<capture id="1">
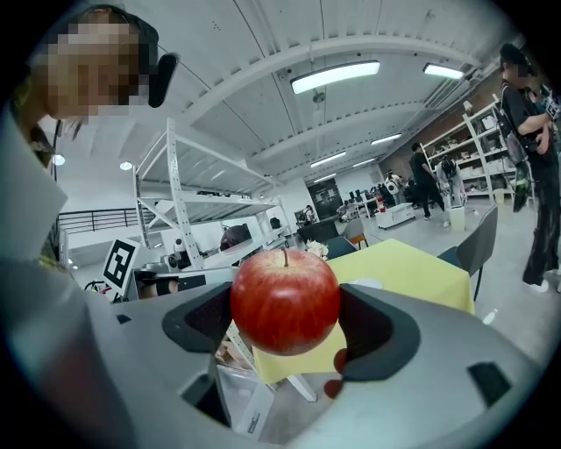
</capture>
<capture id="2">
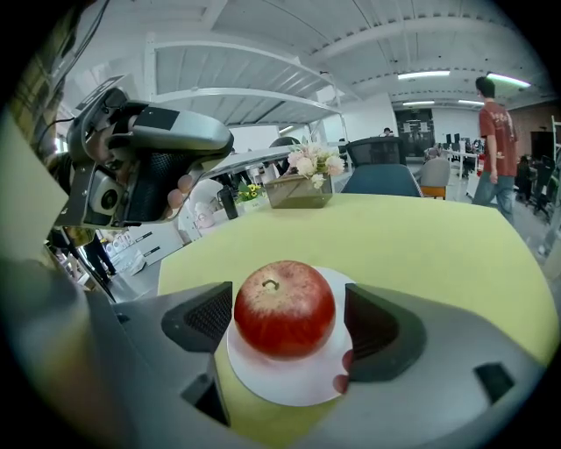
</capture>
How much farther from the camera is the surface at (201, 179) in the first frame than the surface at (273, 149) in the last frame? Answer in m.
0.44 m.
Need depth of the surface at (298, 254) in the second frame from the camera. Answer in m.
0.24 m.
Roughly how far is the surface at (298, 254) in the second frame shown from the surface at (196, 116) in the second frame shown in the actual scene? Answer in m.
0.23 m.
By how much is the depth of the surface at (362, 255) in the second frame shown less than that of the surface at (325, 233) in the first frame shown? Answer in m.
1.36 m.
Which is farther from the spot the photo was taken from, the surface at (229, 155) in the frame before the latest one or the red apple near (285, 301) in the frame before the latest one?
The surface at (229, 155) in the frame before the latest one.
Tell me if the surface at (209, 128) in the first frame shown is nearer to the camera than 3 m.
Yes.
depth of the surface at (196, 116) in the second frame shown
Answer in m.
0.08 m.
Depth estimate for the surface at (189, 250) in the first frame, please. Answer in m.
0.56 m.
